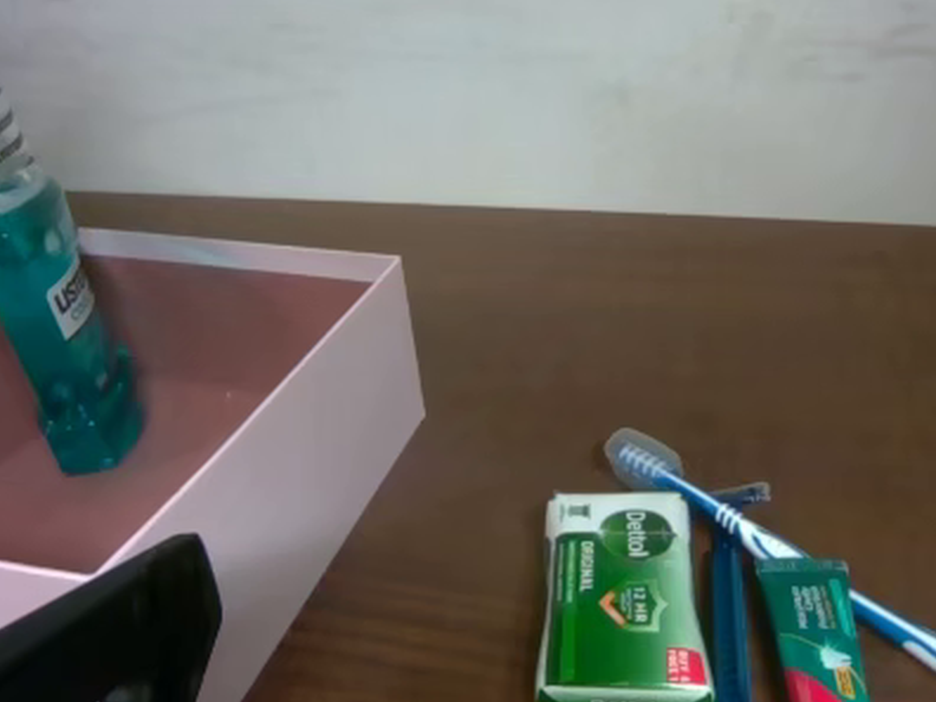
What's the planar correction from the current tool axis to the green Dettol packet @ (625, 672), in centimeters? Answer in JSON. Count left and up as positive. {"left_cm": -1.2, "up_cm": -13.4}
How should the TCP move, along its own three axes, to reach the toothpaste tube @ (804, 582), in centimeters? Answer in JSON. Use signs: + is left and up and forward. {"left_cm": -8.0, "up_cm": -14.1, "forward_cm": 14.0}
Side offset from my fingertips to the blue-white toothbrush, in centimeters? Answer in JSON. Use signs: + is left. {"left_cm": -2.6}
Depth reading at the blue-white toothbrush, in centimeters? Answer in JSON. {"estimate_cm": 33.3}
What is the depth gap between the gripper fingertips and the green Dettol packet @ (625, 672), along the approach direction only, in centimeters? Answer in JSON. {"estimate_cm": 9.5}
